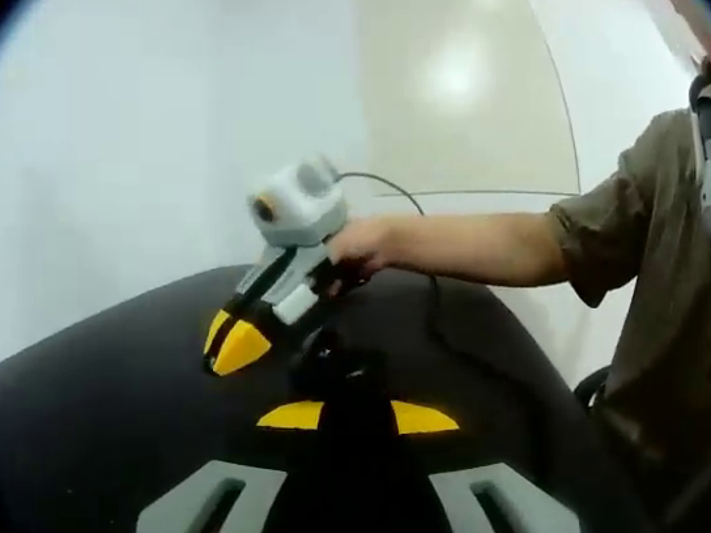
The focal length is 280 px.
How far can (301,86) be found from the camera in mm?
630

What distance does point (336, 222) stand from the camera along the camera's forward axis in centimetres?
23.4

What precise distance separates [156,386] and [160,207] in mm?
587

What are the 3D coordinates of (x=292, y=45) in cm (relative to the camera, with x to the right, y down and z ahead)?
(-18.6, -64.8, 60.3)

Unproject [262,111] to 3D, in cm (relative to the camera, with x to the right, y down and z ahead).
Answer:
(-26.2, -43.5, 66.0)

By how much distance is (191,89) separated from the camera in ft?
1.990

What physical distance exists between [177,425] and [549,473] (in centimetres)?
19.5

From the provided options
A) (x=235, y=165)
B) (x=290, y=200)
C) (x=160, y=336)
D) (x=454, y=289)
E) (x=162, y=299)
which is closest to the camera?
(x=290, y=200)

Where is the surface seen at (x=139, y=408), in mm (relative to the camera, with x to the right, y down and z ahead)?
(-151, 96, 129)

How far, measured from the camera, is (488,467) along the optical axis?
0.178 feet

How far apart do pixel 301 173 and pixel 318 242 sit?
58 mm

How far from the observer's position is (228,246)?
76.0 centimetres

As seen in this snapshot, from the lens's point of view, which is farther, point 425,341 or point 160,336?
point 160,336

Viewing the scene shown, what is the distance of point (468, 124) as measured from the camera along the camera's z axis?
0.587 meters

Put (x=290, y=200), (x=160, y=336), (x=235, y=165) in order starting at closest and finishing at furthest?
(x=290, y=200), (x=160, y=336), (x=235, y=165)

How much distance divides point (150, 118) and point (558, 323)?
4.061 feet

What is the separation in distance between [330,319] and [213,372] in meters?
0.134

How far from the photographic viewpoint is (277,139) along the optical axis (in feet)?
2.205

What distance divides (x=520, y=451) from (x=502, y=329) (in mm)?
140

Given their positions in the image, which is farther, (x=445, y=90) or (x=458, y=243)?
(x=445, y=90)

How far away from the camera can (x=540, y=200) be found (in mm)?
598

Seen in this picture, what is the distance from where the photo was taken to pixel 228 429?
12.2 centimetres

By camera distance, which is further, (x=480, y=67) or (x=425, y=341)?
(x=480, y=67)
